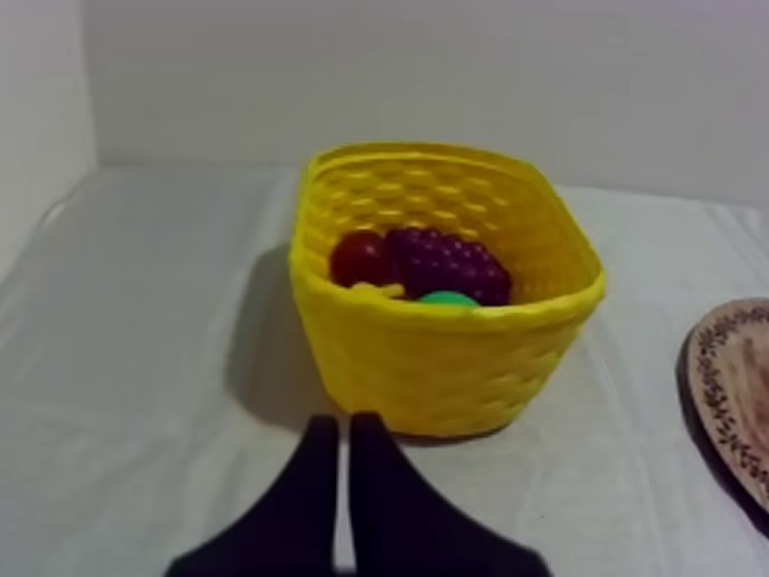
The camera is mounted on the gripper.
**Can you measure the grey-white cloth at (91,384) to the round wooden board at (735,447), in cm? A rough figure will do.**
~46 cm.

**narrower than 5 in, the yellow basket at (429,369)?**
No.

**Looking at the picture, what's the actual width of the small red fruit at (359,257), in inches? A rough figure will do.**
~2 in.

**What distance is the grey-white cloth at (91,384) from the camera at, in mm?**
~400 mm.

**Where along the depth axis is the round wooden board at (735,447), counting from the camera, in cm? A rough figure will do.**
~32 cm.

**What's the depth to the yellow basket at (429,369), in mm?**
~309 mm.

